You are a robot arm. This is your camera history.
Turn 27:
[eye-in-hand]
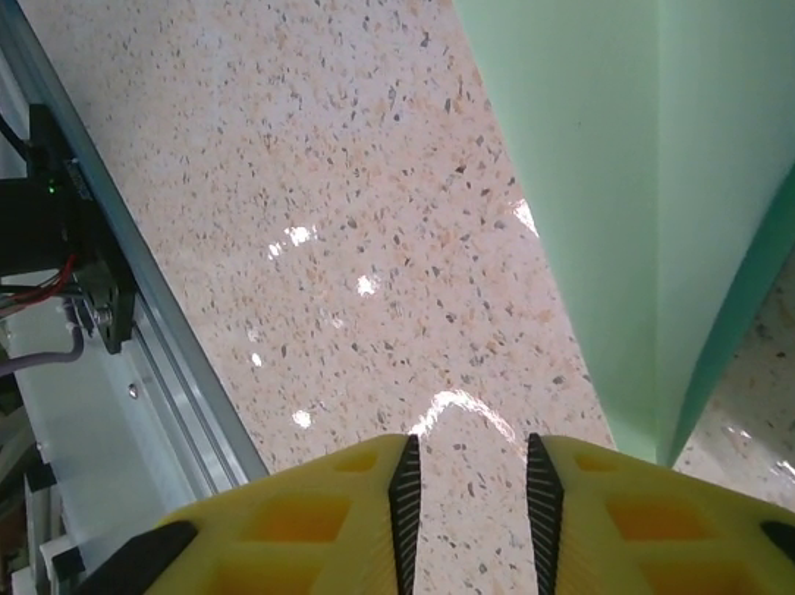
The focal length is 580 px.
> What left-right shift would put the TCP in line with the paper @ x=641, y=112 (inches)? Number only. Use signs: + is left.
-1.2
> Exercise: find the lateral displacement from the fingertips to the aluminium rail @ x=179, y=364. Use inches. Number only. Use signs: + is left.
6.2
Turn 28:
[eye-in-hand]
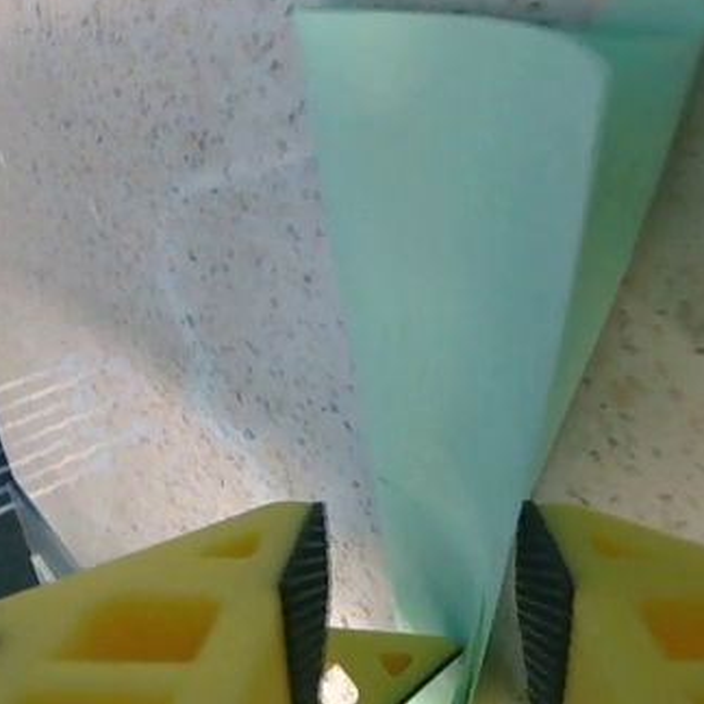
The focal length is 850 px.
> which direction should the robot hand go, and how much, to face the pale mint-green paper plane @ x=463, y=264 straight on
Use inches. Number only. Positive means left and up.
-0.3, 0.3
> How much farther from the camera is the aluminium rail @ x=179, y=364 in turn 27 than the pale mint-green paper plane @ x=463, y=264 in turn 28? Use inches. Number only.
6.8
